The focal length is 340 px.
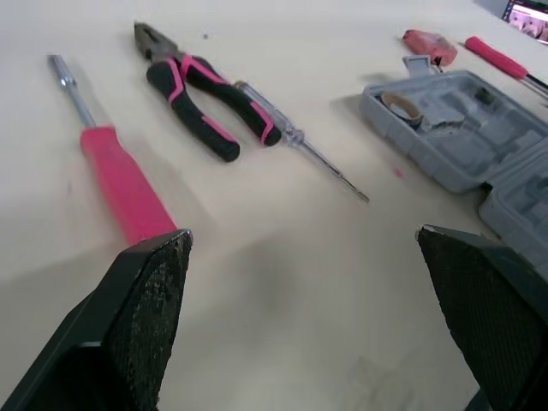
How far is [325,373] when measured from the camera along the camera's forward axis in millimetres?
133

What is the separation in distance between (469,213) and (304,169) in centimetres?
12.0

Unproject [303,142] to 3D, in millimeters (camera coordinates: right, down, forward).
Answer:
(18, -42, 230)

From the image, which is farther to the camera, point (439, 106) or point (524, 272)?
point (439, 106)

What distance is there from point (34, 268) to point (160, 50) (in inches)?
7.02

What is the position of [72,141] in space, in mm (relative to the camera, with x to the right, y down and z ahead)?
(-108, -33, 176)

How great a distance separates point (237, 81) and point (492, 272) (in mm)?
222

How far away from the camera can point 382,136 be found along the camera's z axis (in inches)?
10.62

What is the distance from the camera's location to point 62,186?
156 mm

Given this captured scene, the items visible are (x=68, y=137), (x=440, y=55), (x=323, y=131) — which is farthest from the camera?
(x=440, y=55)

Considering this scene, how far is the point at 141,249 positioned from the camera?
7.5 centimetres

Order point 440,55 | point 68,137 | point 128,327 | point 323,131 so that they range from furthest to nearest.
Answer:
1. point 440,55
2. point 323,131
3. point 68,137
4. point 128,327

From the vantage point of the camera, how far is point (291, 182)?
0.203 meters

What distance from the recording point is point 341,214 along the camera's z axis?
0.643ft

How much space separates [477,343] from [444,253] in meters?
0.023

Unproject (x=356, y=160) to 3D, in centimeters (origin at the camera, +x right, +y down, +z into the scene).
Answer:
(5.6, -3.1, 23.8)

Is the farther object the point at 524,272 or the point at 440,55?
the point at 440,55

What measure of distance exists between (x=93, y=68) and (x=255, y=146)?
0.123m

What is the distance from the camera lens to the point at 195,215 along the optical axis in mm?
167

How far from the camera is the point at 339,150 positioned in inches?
9.45

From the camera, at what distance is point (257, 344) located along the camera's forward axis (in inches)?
5.20

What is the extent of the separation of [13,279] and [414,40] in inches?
18.62

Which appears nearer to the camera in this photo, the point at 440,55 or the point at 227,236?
the point at 227,236
